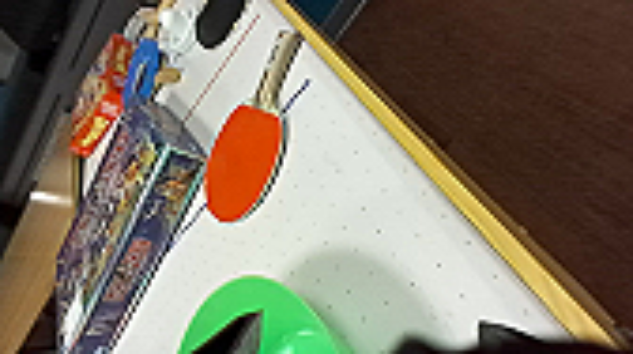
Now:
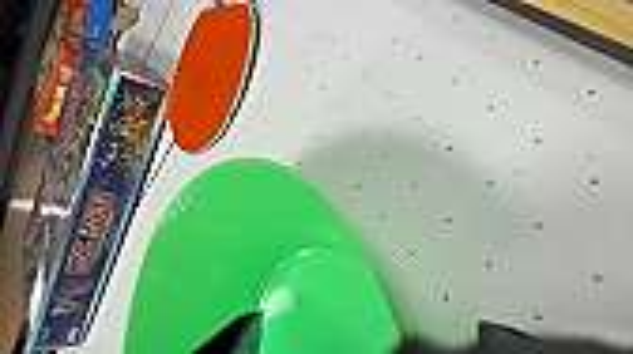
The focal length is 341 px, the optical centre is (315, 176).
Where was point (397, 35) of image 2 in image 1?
[385, 188]
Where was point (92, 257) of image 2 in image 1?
[124, 291]
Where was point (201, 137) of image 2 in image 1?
[232, 211]
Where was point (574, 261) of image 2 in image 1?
out of view
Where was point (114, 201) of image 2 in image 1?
[150, 246]
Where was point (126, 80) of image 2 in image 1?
[174, 155]
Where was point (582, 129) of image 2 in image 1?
[487, 297]
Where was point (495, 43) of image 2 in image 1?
[446, 221]
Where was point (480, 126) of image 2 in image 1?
[431, 274]
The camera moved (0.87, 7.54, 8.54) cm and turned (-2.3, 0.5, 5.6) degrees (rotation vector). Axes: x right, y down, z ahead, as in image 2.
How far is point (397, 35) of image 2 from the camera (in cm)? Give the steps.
Match in image 1: (385, 188)
Lens distortion: small
Corrected for the turn = (385, 188) rotated by (2.3, -0.5, -5.6) degrees = (382, 168)
Shift in y = 168 - 35 = 133 px
Pixels from centre = 168 - 176 = -8 px
Depth = (focal length * move down - pixels from centre * move ahead) / shift = (341 * 7.54 - (-8) * 8.54) / 133 = (2571.14 - (-68.32)) / 133 = 2639.46 / 133 = 19.8 cm
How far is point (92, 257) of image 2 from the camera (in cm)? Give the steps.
Match in image 1: (124, 291)
Lens distortion: small
Corrected for the turn = (124, 291) rotated by (2.3, -0.5, -5.6) degrees = (134, 294)
Shift in x = 134 - 92 = 42 px
Pixels from centre = 134 - 315 = -181 px
Depth = (focal length * move right - pixels from centre * move ahead) / shift = (341 * 0.87 - (-181) * 8.54) / 42 = (296.67 - (-1545.74)) / 42 = 1842.41 / 42 = 43.9 cm
